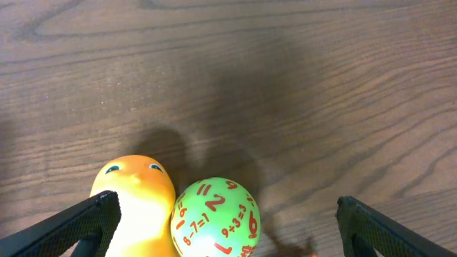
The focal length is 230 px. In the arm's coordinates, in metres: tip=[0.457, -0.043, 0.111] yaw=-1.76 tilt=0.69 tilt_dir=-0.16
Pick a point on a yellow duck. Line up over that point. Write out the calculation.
Yellow duck: pixel (133, 175)
Going straight down, the gripper lands at: (228, 204)
Error right in the image ≈ -0.063 m
Error up in the image ≈ 0.017 m
Image right, in the arm's axes = (cos(yaw), sin(yaw)) = (cos(-1.76), sin(-1.76)) = (-0.188, -0.982)
Image up, in the arm's axes = (-sin(yaw), cos(yaw)) = (0.982, -0.188)
Move = error right × image right + error up × image up = -0.063 × (-0.188, -0.982) + 0.017 × (0.982, -0.188) = (0.029, 0.059) m
Goal = tip + move = (0.457, -0.043) + (0.029, 0.059) = (0.486, 0.016) m
Distance to move = √(0.029² + 0.059²) = 0.066 m
Lined up before moving (within 0.02 m)? 0.066 ≥ 0.02, so no
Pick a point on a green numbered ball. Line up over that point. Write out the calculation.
Green numbered ball: pixel (215, 225)
Going straight down, the gripper lands at: (228, 204)
Error right in the image ≈ -0.008 m
Error up in the image ≈ -0.013 m
Image right, in the arm's axes = (cos(yaw), sin(yaw)) = (cos(-1.76), sin(-1.76)) = (-0.188, -0.982)
Image up, in the arm's axes = (-sin(yaw), cos(yaw)) = (0.982, -0.188)
Move = error right × image right + error up × image up = -0.008 × (-0.188, -0.982) + (-0.013) × (0.982, -0.188) = (-0.011, 0.010) m
Goal = tip + move = (0.457, -0.043) + (-0.011, 0.010) = (0.446, -0.033) m
Distance to move = √((-0.011)² + 0.010²) = 0.015 m
Lined up before moving (within 0.02 m)? 0.015 < 0.02, so yes
